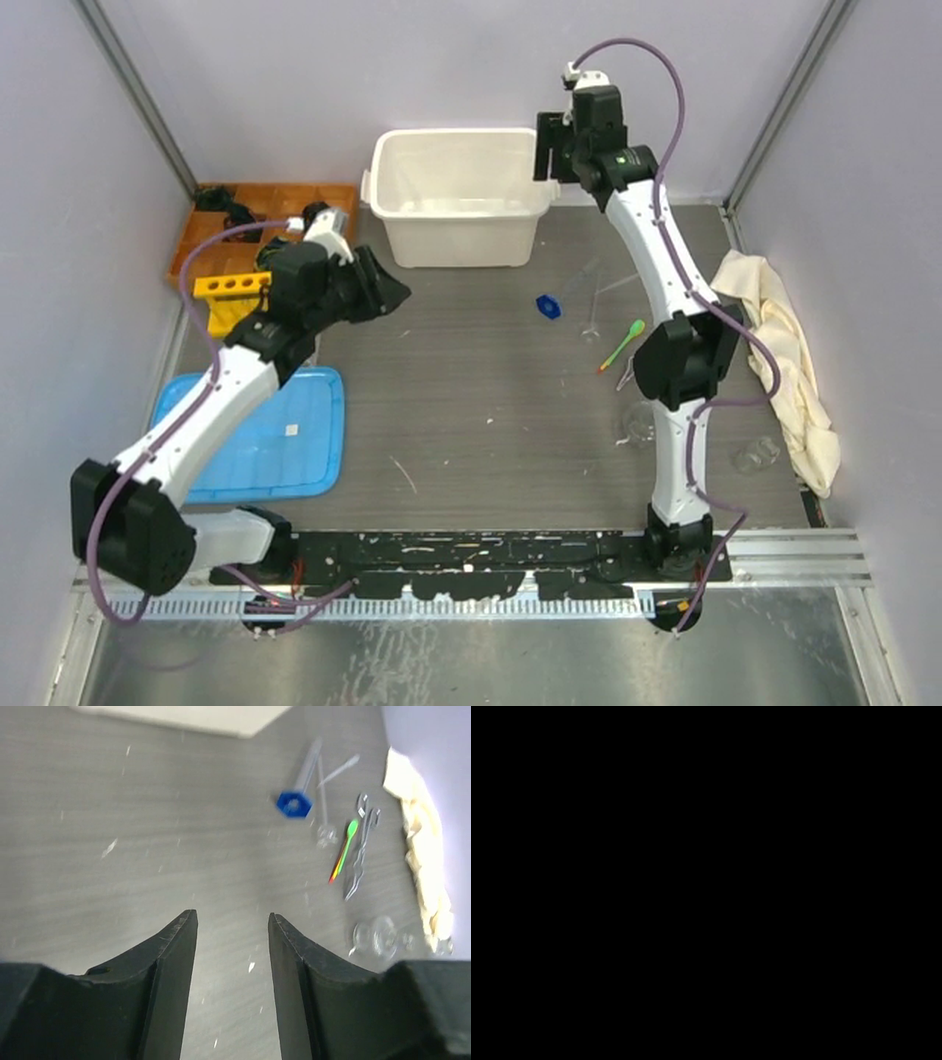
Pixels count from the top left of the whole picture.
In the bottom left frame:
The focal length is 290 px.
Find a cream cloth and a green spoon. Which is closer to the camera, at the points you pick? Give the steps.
Cream cloth: pixel (423, 847), depth ~ 66.0 cm
Green spoon: pixel (347, 845), depth ~ 54.3 cm
Depths: 54.3 < 66.0
Closer: green spoon
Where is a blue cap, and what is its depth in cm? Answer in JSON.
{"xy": [294, 804], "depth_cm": 45.2}
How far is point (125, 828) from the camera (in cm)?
33.3
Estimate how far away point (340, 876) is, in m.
0.54
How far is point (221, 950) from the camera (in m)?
0.38
